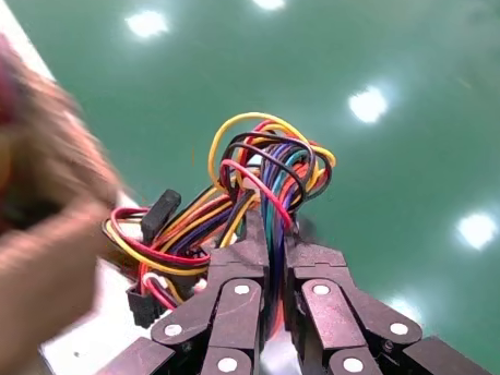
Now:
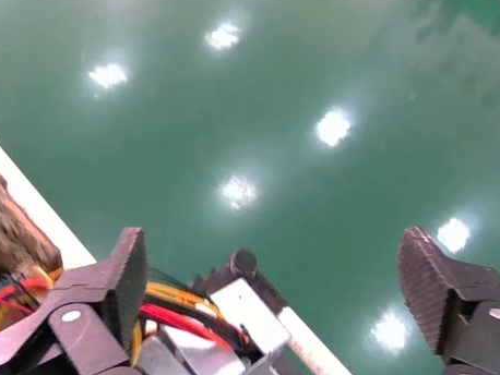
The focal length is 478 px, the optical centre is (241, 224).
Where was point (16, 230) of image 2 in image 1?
[79, 163]
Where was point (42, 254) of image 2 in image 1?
[102, 191]
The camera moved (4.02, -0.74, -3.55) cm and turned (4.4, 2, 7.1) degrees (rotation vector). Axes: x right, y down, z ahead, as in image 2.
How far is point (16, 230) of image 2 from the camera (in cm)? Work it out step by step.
In image 1: (79, 163)
Lens distortion: small
Without the rotation = (79, 163) rotated by (-4.4, -2, -7.1) degrees = (57, 221)
Parallax in x = 57 − 16 = 41 px
Pixels from centre = 57 − 241 = -184 px
Depth = (focal length × move right − pixels from centre × move ahead) ÷ parallax = (478 × 4.02 − (-184) × (-3.55)) ÷ 41 = (1921.56 − 653.2) ÷ 41 = 1268.36 ÷ 41 = 30.9 cm
